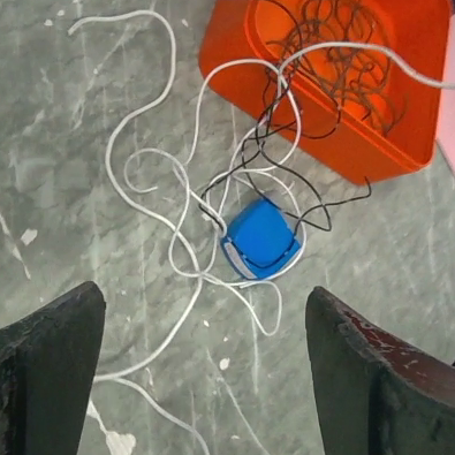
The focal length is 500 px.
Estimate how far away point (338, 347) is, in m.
0.109
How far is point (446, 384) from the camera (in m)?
0.076
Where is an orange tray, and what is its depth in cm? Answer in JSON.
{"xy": [378, 144], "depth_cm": 34.9}
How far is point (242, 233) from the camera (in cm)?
31.3
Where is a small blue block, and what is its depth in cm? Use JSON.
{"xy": [259, 243], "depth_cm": 31.9}
